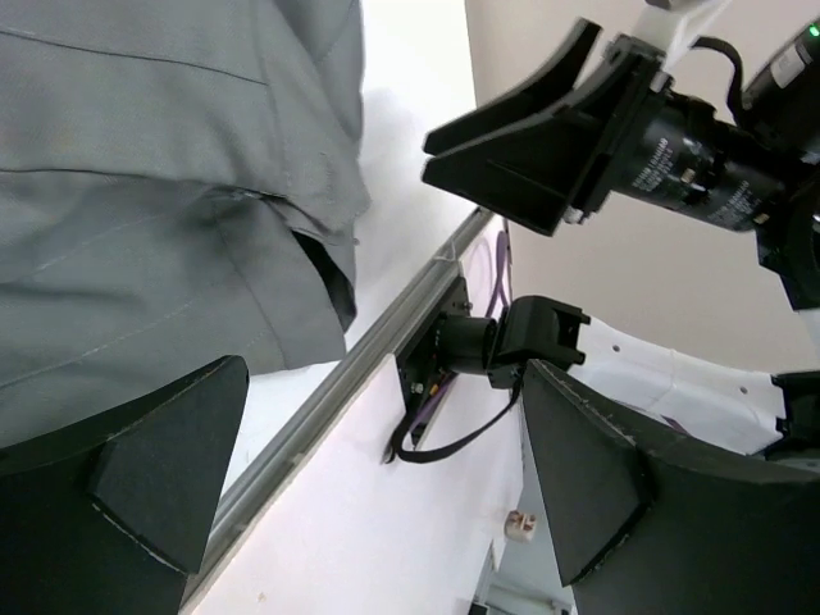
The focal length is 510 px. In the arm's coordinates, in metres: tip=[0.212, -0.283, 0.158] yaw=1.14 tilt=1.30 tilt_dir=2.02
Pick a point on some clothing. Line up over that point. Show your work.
Clothing: pixel (181, 135)
Spot straight below the gripper: (113, 349)
Gap right in the picture ≈ -0.010 m (measured in the arm's xy plane; from this camera angle, the point appears right of the landing spot)
Gap up in the picture ≈ 0.075 m
Picture right, in the arm's axes = (cos(yaw), sin(yaw)) = (cos(1.14), sin(1.14)) = (0.418, 0.909)
Picture up, in the arm's axes = (-sin(yaw), cos(yaw)) = (-0.909, 0.418)
Move = gap right × picture right + gap up × picture up = -0.010 × (0.418, 0.909) + 0.075 × (-0.909, 0.418) = (-0.072, 0.022) m
Goal = tip + move = (0.212, -0.283) + (-0.072, 0.022) = (0.140, -0.261) m
Distance to move = √((-0.072)² + 0.022²) = 0.075 m
Lined up already (within 0.02 m)? 0.075 ≥ 0.02, so no
